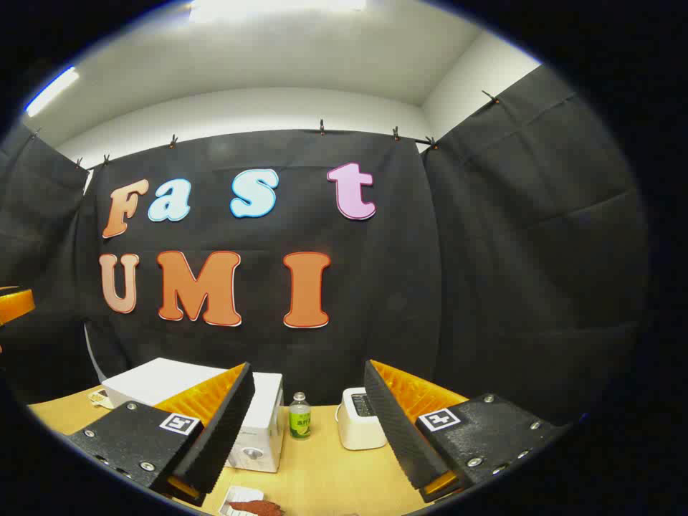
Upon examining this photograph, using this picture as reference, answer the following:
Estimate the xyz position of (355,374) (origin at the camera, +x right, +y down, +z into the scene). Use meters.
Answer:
(0.059, 0.473, 0.727)

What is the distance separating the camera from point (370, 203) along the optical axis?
33.41 inches

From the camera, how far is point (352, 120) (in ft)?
3.44

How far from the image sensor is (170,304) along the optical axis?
25.04 inches

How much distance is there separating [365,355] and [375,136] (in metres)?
1.05

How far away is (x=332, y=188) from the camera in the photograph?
32.68 inches

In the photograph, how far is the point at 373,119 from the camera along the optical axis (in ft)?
3.55

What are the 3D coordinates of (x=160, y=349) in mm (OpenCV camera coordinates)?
(-682, 403, 595)

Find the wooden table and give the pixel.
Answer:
(318,477)

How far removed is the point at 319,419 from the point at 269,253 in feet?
2.18

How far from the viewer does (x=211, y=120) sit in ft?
2.91

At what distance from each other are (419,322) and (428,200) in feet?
1.85

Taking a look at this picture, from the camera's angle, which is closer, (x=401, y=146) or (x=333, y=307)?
(x=333, y=307)

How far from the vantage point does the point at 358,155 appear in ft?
2.91

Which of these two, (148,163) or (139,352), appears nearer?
(139,352)

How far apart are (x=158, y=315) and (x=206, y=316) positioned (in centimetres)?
21.7

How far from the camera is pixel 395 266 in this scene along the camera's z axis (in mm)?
822

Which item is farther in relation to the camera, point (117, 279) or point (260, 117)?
point (260, 117)
